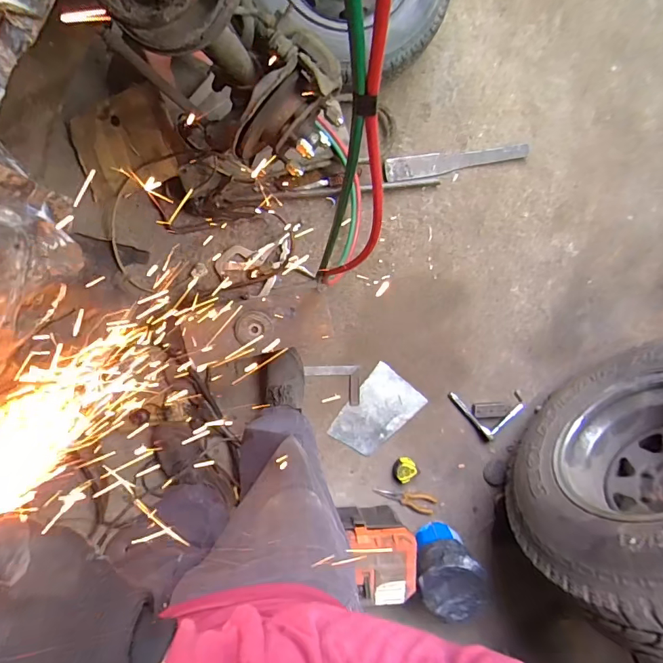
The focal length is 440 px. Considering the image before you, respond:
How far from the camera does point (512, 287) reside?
1.267 metres

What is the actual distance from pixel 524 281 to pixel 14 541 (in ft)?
4.228

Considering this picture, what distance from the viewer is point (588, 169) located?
4.038 ft

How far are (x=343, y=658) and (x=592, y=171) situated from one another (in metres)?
1.367

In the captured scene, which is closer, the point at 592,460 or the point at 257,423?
the point at 257,423

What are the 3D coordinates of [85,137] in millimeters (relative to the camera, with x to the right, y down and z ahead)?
(-612, -481, 1094)

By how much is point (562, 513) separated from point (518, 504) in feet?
0.484

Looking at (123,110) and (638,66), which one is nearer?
(123,110)

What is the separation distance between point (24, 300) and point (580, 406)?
4.222ft

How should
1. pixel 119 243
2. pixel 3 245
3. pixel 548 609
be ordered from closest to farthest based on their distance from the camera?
pixel 3 245 → pixel 119 243 → pixel 548 609

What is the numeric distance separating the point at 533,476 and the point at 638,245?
724 mm

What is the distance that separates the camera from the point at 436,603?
4.084ft

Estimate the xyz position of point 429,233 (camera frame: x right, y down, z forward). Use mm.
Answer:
(274, -274, 1231)

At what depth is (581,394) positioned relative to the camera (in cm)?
122.6

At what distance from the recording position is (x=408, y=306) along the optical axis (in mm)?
1263

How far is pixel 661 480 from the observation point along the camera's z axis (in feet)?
3.616

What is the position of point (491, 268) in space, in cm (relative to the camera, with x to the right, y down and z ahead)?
(46.0, -18.0, 126.3)

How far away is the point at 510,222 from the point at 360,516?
961mm

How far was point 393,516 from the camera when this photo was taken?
1318 millimetres

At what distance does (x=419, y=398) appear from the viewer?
4.313 ft

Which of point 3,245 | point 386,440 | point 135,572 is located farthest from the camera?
point 386,440

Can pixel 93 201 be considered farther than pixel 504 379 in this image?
No

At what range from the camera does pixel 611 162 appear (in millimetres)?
1231
